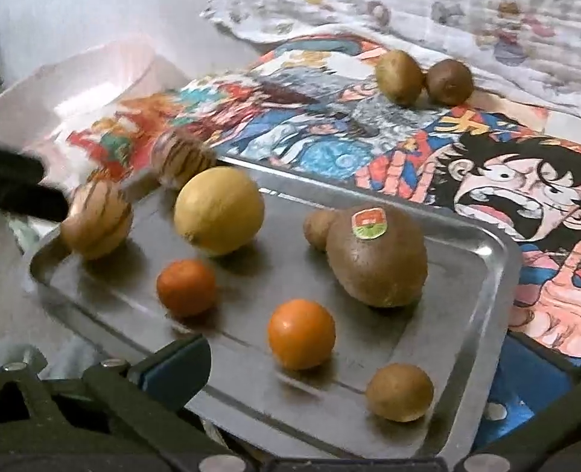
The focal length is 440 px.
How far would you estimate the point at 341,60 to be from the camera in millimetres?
559

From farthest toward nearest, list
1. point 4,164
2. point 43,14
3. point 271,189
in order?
1. point 43,14
2. point 271,189
3. point 4,164

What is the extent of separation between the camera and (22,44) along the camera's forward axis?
2.070 m

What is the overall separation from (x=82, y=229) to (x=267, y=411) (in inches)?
6.59

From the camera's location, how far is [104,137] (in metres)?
0.404

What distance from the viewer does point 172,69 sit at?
1.052 m

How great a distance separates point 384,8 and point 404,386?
0.523m

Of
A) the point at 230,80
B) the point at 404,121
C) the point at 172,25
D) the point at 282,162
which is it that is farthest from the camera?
the point at 172,25

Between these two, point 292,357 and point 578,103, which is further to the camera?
point 578,103

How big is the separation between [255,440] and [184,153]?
23.4 centimetres

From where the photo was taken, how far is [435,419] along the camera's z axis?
191 millimetres

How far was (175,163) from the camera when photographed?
1.133 ft

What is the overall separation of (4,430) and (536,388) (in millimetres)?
114

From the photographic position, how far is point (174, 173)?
0.348 m

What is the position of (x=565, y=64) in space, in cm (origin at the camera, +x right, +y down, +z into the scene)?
(30.5, -19.7, 41.6)

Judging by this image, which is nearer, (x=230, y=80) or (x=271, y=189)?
(x=271, y=189)

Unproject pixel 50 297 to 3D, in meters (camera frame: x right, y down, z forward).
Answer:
(-0.154, 0.039, 0.258)

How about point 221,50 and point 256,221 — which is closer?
point 256,221

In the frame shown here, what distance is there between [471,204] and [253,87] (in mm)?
285

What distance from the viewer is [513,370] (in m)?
0.106

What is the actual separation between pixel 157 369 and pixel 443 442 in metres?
0.137

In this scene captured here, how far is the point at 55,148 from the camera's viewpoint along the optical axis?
1.277 feet

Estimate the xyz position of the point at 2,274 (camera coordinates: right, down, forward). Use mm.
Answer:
(-945, 127, 1252)
